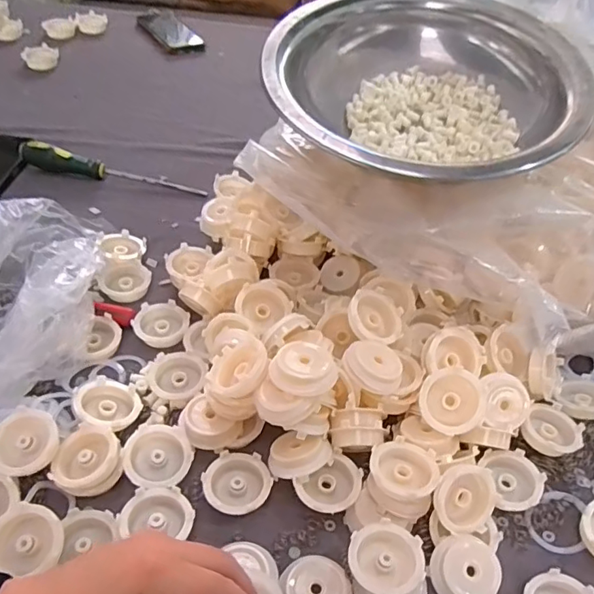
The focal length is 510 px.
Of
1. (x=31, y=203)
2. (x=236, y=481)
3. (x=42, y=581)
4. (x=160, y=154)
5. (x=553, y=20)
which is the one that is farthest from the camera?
(x=160, y=154)

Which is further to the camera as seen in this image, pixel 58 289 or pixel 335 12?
pixel 335 12

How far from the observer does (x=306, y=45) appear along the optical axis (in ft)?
1.877

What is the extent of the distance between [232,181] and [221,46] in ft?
1.691

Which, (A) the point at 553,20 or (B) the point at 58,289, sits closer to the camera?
(B) the point at 58,289

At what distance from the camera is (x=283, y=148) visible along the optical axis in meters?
0.566

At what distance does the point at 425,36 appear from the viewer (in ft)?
1.864

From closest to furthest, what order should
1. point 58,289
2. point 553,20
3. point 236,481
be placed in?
point 236,481, point 58,289, point 553,20

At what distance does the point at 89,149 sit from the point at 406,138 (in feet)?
1.504

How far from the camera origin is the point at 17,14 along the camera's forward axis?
1.074m

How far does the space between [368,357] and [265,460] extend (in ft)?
0.402

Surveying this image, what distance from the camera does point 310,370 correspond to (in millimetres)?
398

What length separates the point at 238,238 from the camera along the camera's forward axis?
1.867 feet

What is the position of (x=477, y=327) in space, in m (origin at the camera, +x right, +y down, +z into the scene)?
(0.182, 0.034, 0.517)

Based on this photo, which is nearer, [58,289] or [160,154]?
[58,289]

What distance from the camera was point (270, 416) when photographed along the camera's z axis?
1.287ft

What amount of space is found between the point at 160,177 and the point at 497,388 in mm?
532

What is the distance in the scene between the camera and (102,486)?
1.284 ft

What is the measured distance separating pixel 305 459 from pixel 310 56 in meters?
0.397

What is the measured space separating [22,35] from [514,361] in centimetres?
106.2

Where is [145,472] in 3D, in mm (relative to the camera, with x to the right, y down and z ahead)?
(-126, 147, 408)

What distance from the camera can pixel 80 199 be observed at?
2.282 feet

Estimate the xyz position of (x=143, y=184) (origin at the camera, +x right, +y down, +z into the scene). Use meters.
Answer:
(-0.203, -0.140, 0.729)
